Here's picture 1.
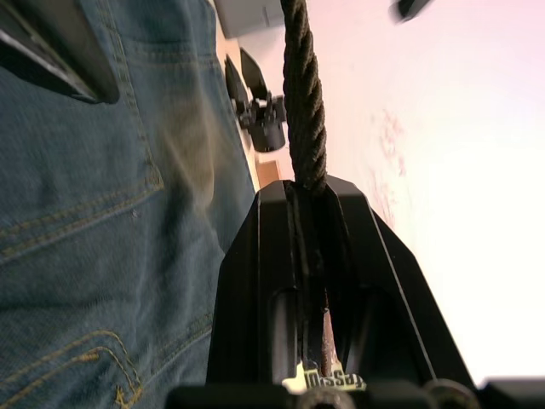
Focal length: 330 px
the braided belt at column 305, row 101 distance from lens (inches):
3
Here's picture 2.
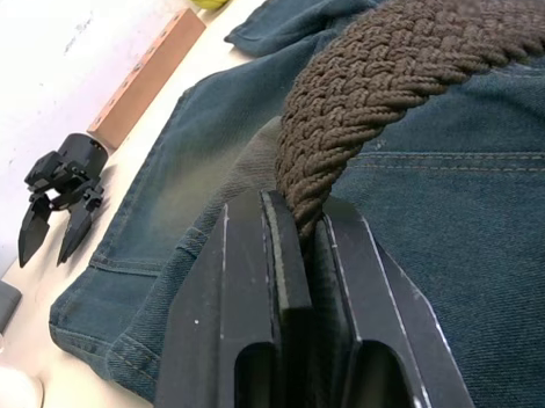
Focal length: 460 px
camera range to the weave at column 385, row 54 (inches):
3
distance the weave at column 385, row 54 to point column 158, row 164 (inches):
13
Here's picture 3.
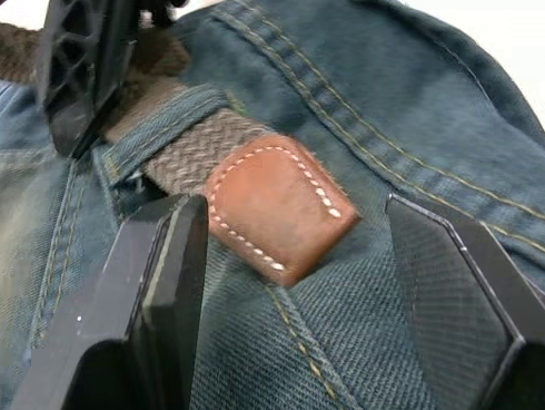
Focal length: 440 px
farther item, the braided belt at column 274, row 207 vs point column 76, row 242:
point column 76, row 242
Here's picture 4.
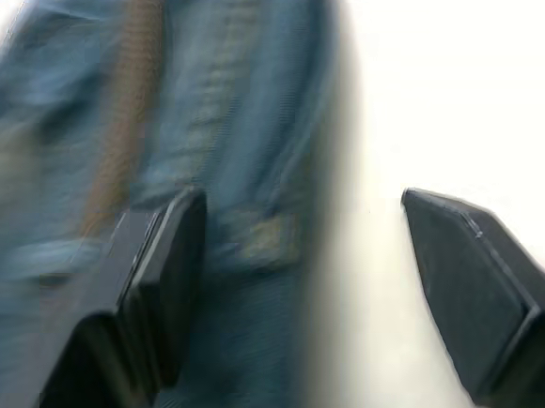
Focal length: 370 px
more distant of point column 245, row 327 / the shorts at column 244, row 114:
shorts at column 244, row 114
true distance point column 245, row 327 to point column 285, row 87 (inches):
3
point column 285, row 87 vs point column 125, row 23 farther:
point column 125, row 23
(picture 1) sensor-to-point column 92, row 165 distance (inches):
6
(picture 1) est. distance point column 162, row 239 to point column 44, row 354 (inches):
4
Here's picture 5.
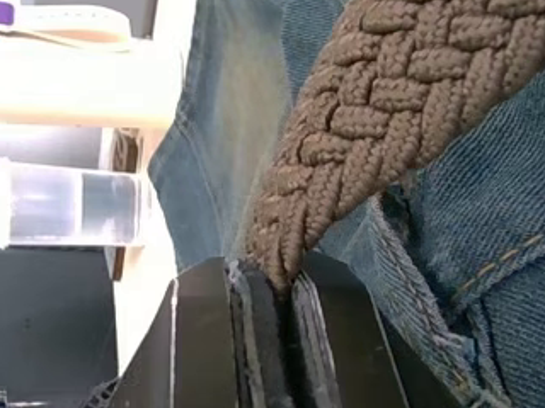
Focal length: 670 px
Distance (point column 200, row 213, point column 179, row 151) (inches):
2
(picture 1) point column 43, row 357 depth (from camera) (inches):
4
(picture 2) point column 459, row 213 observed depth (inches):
7
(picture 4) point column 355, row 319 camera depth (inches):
4
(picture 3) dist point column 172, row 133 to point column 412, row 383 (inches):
4
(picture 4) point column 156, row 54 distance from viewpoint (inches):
5
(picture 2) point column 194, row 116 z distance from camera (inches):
16
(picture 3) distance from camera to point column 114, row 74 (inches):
5
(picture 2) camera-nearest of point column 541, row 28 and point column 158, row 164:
point column 541, row 28
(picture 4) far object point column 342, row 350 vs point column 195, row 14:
point column 195, row 14
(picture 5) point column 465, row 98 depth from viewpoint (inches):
3
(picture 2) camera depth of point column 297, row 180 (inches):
3
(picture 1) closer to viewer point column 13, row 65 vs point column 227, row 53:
point column 13, row 65
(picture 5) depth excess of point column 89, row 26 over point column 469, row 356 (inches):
14
